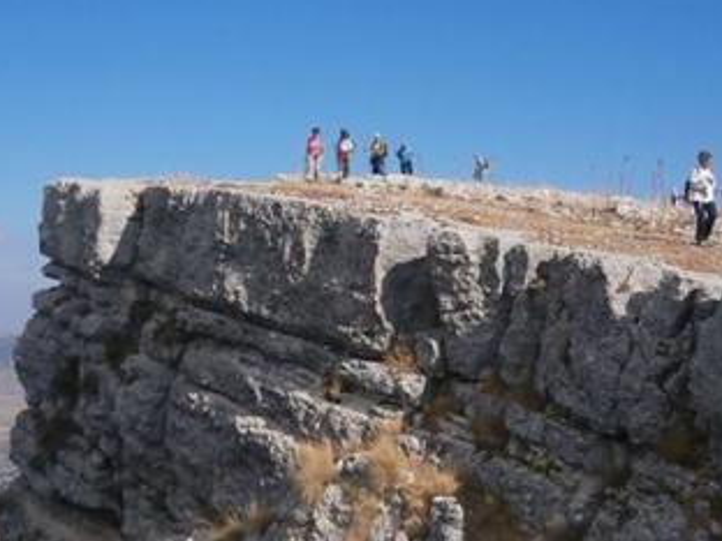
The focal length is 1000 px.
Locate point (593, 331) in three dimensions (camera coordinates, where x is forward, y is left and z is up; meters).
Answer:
(12.83, -2.95, -0.77)

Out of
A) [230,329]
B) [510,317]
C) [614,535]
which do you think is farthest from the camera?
[230,329]

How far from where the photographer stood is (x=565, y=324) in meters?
13.3

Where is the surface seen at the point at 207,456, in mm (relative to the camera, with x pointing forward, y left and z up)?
(16966, 2565, -3080)

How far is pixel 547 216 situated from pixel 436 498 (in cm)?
851

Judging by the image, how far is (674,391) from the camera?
12.0m

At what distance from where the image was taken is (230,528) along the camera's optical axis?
15398 mm

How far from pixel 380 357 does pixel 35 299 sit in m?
11.6

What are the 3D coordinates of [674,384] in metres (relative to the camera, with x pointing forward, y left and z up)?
(12.00, -3.70, -1.34)

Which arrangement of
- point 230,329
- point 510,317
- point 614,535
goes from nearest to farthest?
point 614,535 < point 510,317 < point 230,329

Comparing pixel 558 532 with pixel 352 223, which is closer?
pixel 558 532

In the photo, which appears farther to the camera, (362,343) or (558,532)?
(362,343)

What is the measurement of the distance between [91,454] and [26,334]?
4078 mm

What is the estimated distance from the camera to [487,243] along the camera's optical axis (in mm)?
14494

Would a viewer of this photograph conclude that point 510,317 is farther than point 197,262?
No

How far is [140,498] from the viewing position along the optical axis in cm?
1891

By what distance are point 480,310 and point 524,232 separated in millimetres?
2617

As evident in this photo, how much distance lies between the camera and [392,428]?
14.5 m

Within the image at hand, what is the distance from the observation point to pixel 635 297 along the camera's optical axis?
1255 cm

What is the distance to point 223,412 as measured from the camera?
55.1 feet

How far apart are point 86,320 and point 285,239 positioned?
6889mm

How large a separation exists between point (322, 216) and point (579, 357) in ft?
16.5

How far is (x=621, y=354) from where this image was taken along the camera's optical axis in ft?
41.0
